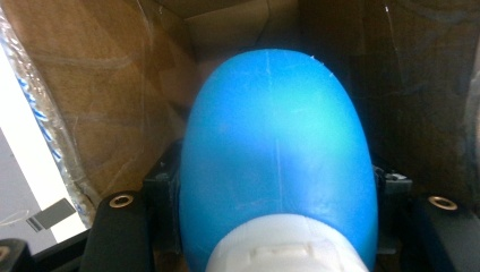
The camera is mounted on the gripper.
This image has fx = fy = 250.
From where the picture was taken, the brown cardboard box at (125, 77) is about 8.9 cm away.
